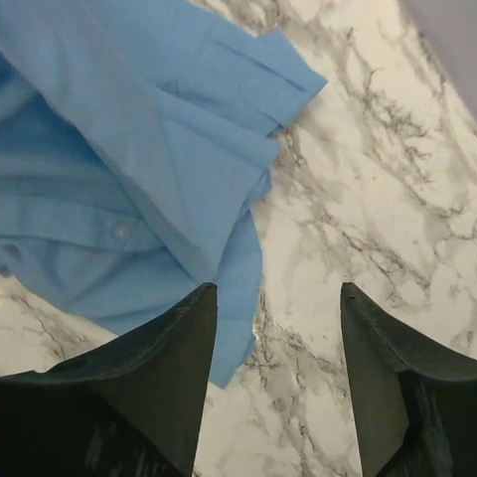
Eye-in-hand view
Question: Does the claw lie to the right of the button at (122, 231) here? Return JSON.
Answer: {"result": true}

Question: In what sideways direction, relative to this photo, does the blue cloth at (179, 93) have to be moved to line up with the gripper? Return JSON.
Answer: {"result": "right"}

